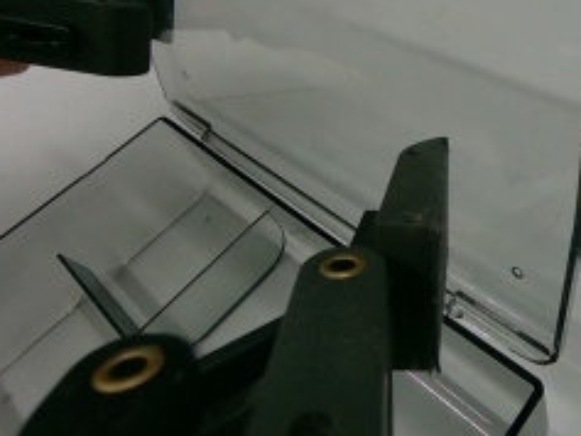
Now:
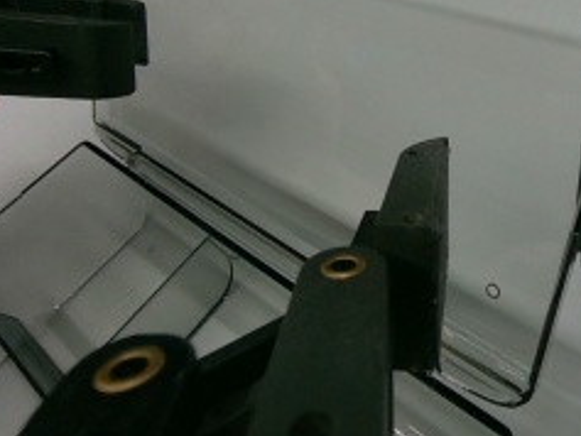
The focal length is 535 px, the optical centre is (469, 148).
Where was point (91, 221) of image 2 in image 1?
[160, 190]
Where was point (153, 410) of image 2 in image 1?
on the gripper
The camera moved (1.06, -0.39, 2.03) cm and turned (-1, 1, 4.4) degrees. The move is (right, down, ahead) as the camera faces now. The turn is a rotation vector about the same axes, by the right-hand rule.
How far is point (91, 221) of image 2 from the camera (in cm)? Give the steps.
Same point in image 1: (160, 190)
Lens distortion: small
Without the rotation = (160, 190) rotated by (1, -1, -4.4) degrees = (152, 205)
Parallax in x = 152 - 91 = 61 px
Pixels from centre = 152 - 469 = -317 px
Depth = (focal length * move right - pixels from centre * move ahead) / parallax = (535 * 1.06 - (-317) * 2.03) / 61 = (567.1 - (-643.51)) / 61 = 1210.61 / 61 = 19.8 cm
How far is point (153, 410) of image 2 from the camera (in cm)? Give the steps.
Same point in image 1: it moves with the camera, so can't triangulate
Estimated depth ~ 4.6 cm
